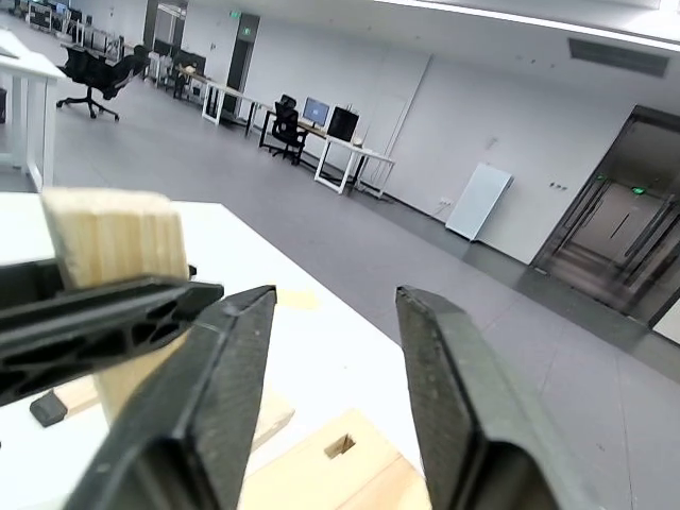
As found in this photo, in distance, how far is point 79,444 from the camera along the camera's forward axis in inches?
9.35

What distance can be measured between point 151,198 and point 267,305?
81 millimetres

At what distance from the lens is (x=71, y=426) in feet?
0.81

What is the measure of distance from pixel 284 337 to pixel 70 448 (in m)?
0.24

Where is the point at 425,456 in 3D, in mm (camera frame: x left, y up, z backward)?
(-20, -41, -73)

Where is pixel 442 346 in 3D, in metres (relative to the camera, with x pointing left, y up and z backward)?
(-0.021, -0.015, -0.066)

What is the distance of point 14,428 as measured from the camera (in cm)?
22.8

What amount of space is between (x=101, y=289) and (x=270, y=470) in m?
0.20

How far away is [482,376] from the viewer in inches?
2.33

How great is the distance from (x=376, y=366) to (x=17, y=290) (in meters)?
0.40

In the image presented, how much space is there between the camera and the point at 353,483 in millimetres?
257

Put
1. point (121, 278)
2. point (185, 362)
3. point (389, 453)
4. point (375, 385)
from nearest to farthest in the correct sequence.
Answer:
point (185, 362), point (121, 278), point (389, 453), point (375, 385)

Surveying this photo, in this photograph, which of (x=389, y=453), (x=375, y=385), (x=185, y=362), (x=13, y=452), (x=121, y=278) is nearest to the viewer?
(x=185, y=362)

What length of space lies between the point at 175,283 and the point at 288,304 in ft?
1.26

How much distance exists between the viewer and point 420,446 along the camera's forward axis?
7.7 cm

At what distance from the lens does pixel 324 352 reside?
1.448 ft

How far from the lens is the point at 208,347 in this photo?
6.5 cm

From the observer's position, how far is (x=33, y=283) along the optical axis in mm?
125

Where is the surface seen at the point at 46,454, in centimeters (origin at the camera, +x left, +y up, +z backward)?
(20.6, -12.7, -22.4)

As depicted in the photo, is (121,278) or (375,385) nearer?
(121,278)

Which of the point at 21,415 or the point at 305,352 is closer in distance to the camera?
the point at 21,415

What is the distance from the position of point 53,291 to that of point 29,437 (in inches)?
7.17

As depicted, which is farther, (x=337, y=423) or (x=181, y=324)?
(x=337, y=423)
